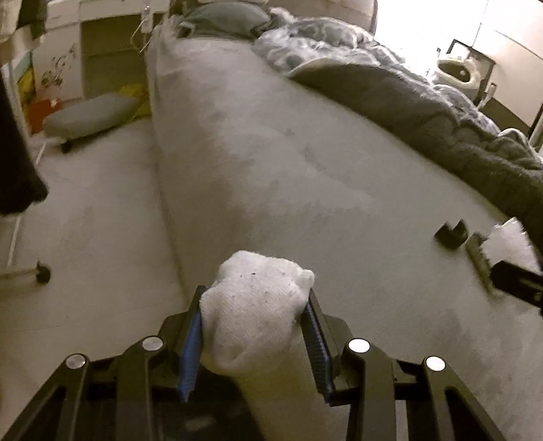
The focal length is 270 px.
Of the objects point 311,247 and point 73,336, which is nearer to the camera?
point 311,247

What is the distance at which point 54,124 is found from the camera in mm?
794

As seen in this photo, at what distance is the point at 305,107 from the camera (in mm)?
415

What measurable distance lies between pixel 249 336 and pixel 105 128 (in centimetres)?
122.9

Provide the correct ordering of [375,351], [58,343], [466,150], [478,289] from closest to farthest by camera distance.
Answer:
[375,351], [478,289], [466,150], [58,343]

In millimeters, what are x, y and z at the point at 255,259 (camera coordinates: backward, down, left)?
(-121, 18, 7)

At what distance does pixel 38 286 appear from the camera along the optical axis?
482 mm

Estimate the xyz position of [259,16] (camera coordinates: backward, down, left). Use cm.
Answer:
(-89.6, -86.6, 3.7)

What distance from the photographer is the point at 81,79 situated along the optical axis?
1.01 metres

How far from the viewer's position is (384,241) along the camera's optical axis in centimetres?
22.5

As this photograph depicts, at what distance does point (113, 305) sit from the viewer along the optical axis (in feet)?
1.72

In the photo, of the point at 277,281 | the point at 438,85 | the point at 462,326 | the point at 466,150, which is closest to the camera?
the point at 277,281

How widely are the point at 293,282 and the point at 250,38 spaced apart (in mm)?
1062

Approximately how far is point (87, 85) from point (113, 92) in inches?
8.63

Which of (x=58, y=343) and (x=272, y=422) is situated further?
(x=58, y=343)

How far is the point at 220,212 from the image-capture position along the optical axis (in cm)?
29.2

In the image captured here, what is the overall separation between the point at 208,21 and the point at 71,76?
2.667 feet

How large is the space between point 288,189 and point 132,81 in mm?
1513

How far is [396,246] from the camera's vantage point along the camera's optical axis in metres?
0.22

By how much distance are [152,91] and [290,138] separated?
2.765 feet

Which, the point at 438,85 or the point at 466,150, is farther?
the point at 438,85

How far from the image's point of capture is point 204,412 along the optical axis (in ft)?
1.29

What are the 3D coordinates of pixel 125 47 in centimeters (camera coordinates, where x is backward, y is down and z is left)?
(-111.3, -98.8, 79.8)
